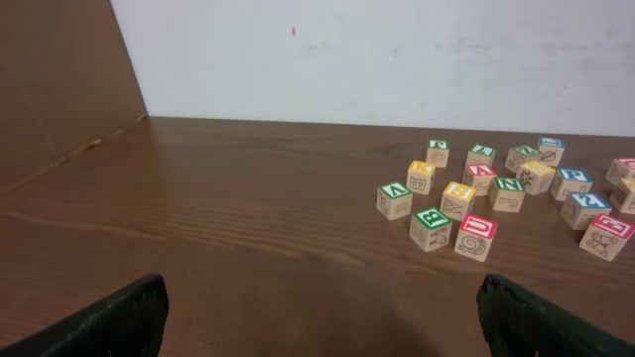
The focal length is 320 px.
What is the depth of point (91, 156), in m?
0.554
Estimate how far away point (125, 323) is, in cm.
7.8
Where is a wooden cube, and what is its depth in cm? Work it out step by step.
Pixel: (393, 192)
Endpoints: (394, 182), (394, 218)
Size in the image = 218 - 182 = 36 px
Real size ≈ 4.2 cm
Distance from the camera = focal length × real size / size in the image = 320 × 4.2 / 36 = 37.3 cm
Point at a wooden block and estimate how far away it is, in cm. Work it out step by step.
Pixel: (431, 223)
Endpoints: (430, 207), (430, 250)
Size in the image = 250 - 207 = 43 px
Real size ≈ 4.4 cm
Distance from the camera = focal length × real size / size in the image = 320 × 4.4 / 43 = 32.7 cm
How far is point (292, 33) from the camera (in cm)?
55.7
